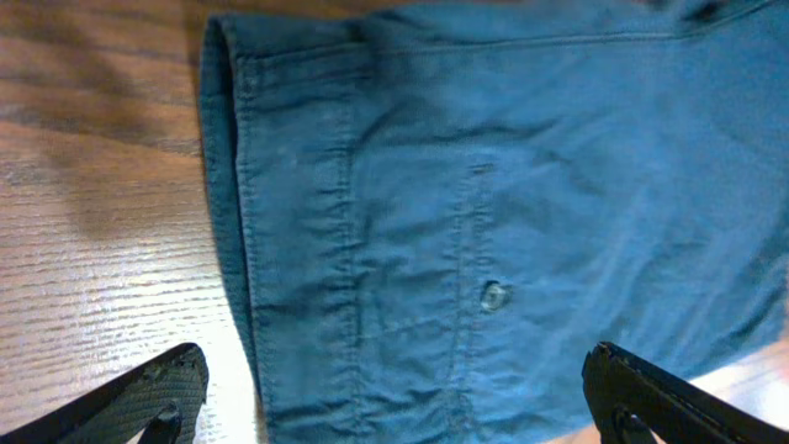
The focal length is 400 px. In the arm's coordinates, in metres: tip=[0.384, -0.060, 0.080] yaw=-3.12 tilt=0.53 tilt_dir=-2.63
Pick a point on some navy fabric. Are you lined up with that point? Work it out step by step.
Navy fabric: at (497, 168)
Where the gripper would land: (302, 261)
Gap right in the image: about 0.099 m
Gap up in the image: about 0.037 m
Image right, in the arm's axes = (cos(yaw), sin(yaw)) = (cos(-3.12), sin(-3.12)) = (-1.000, -0.022)
Image up, in the arm's axes = (-sin(yaw), cos(yaw)) = (0.022, -1.000)
Move = gap right * image right + gap up * image up = 0.099 * (-1.000, -0.022) + 0.037 * (0.022, -1.000) = (-0.098, -0.039) m
New position = tip + move = (0.384, -0.060) + (-0.098, -0.039) = (0.286, -0.099) m
Length of the move = sqrt((-0.098)^2 + (-0.039)^2) = 0.105 m
Lined up (within 0.02 m)? 0.105 >= 0.02, so no
